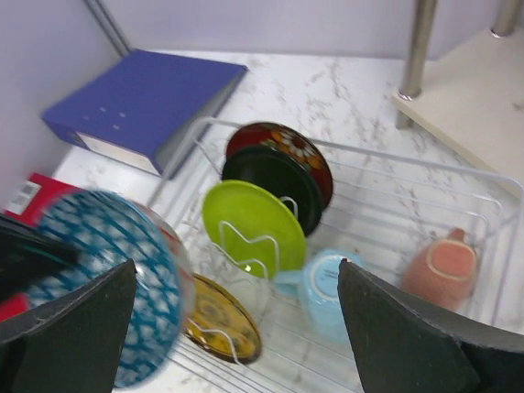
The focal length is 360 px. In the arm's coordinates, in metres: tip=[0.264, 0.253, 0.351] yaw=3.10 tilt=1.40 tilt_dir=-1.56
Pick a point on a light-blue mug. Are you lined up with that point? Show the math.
Light-blue mug: at (311, 284)
Where the gripper would land if it went straight down: (322, 373)
Gap right in the picture ≈ 0.012 m (as if seen from straight overhead; perspective puts the point's pixel left of the landing spot)
Gap up in the picture ≈ 0.062 m
Picture right, in the arm's axes = (cos(yaw), sin(yaw)) = (cos(3.10), sin(3.10)) = (-0.999, 0.042)
Picture up, in the arm's axes = (-sin(yaw), cos(yaw)) = (-0.042, -0.999)
Move = gap right × picture right + gap up × picture up = 0.012 × (-0.999, 0.042) + 0.062 × (-0.042, -0.999) = (-0.015, -0.061) m
Goal = tip + move = (0.264, 0.253) + (-0.015, -0.061) = (0.249, 0.192) m
Distance to move = √((-0.015)² + (-0.061)²) = 0.063 m
Lined up (within 0.02 m)? 0.063 ≥ 0.02, so no
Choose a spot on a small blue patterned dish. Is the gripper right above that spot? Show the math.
Small blue patterned dish: at (112, 233)
Where the gripper would land if it went straight down: (322, 373)
Gap right in the picture ≈ -0.090 m
Gap up in the picture ≈ 0.048 m
Picture right, in the arm's axes = (cos(yaw), sin(yaw)) = (cos(3.10), sin(3.10)) = (-0.999, 0.042)
Picture up, in the arm's axes = (-sin(yaw), cos(yaw)) = (-0.042, -0.999)
Move = gap right × picture right + gap up × picture up = -0.090 × (-0.999, 0.042) + 0.048 × (-0.042, -0.999) = (0.088, -0.052) m
Goal = tip + move = (0.264, 0.253) + (0.088, -0.052) = (0.352, 0.201) m
Distance to move = √(0.088² + (-0.052)²) = 0.102 m
Lined up (within 0.02 m)? 0.102 ≥ 0.02, so no
